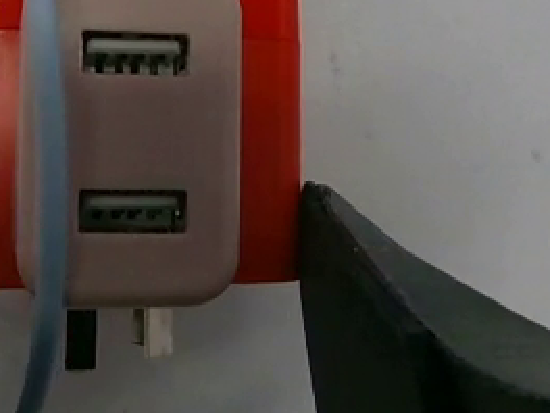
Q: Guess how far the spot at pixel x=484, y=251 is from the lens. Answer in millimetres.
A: Close to 253 millimetres.
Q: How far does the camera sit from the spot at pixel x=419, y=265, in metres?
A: That's 0.108 metres.
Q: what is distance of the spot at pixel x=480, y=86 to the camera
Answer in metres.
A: Somewhere near 0.250 metres.
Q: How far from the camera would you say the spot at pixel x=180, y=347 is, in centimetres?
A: 20.9 centimetres.
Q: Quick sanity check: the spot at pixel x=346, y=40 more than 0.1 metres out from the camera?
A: yes
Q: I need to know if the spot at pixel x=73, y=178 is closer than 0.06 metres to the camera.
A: no
